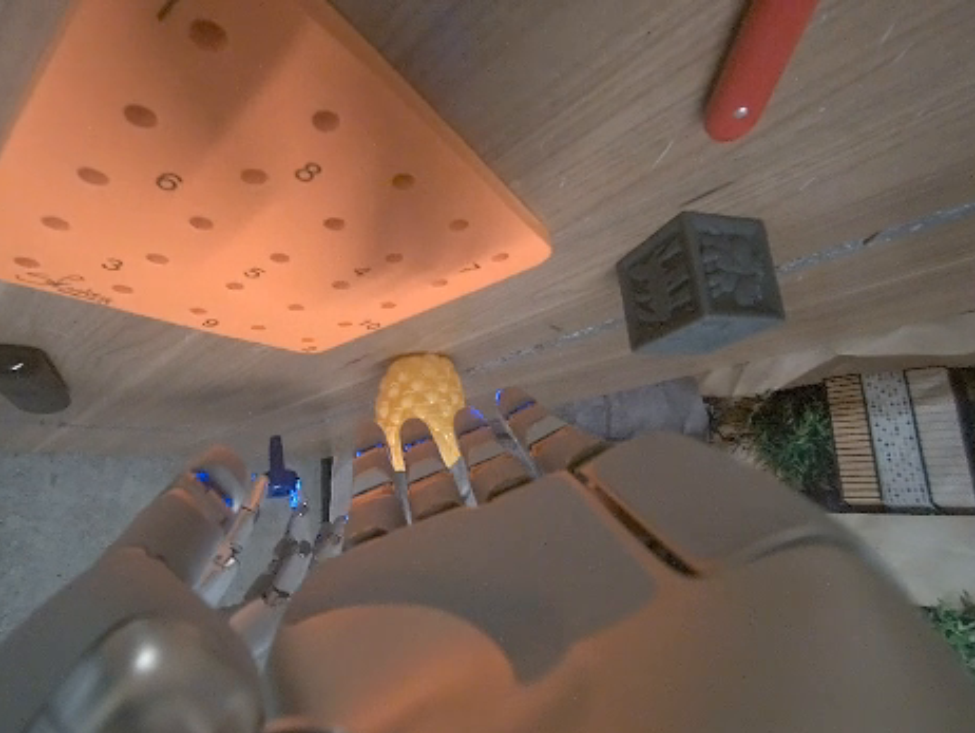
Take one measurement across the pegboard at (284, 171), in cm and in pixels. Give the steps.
Real size ~ 20.2 cm
Opposite edges: (25, 106), (545, 237)
Size in the image = sqrt((545 - 25)**2 + (237 - 106)**2) = 536 px
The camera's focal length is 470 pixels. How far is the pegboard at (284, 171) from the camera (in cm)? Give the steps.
Depth = focal length * real size / size in the image = 470 * 20.2 / 536 = 17.7 cm
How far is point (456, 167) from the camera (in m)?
0.184
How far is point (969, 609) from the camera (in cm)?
40.2
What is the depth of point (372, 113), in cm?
15.5
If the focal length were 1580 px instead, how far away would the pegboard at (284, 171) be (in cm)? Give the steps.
Depth = focal length * real size / size in the image = 1580 * 20.2 / 536 = 59.5 cm
